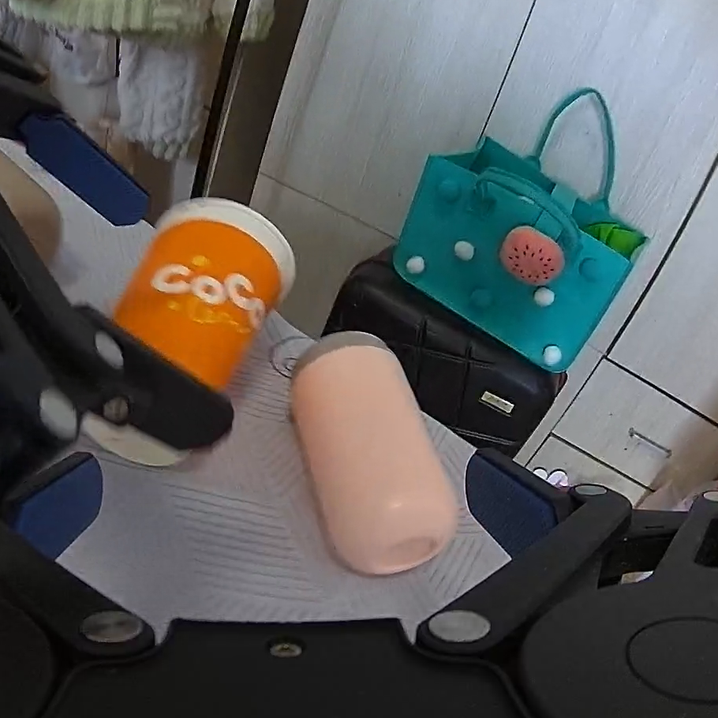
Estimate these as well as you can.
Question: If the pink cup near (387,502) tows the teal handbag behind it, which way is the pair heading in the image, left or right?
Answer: left

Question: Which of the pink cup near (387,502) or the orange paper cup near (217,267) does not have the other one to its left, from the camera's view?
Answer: the orange paper cup

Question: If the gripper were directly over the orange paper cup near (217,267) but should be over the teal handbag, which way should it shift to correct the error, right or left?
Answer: right

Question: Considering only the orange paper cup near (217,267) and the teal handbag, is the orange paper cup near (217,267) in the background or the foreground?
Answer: the foreground

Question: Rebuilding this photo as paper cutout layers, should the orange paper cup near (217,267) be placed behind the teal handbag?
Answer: no

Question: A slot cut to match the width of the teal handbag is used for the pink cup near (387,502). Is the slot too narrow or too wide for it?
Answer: too wide

